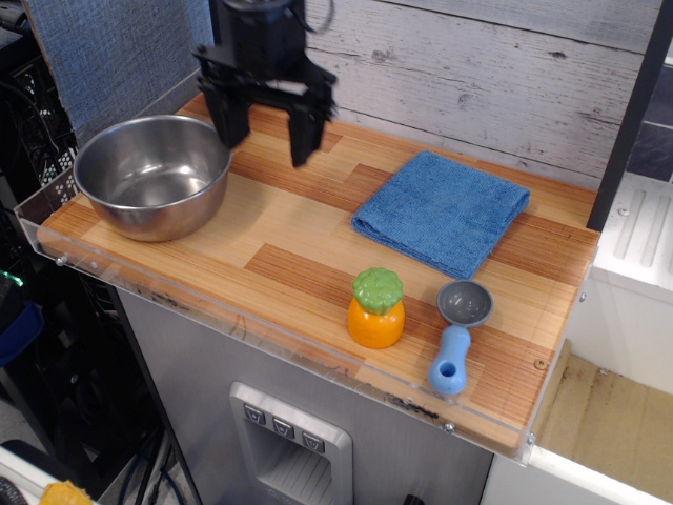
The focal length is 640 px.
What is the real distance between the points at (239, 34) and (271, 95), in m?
0.044
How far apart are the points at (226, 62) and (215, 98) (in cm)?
2.7
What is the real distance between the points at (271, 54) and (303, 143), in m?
0.060
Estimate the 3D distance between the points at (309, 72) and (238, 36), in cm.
4.8
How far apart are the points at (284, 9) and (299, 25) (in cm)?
2.4
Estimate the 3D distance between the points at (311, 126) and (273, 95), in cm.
3.4
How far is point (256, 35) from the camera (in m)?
0.385
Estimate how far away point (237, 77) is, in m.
0.437
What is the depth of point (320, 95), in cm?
40.7
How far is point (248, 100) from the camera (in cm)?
42.9
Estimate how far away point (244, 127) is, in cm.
46.5
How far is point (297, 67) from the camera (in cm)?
40.6
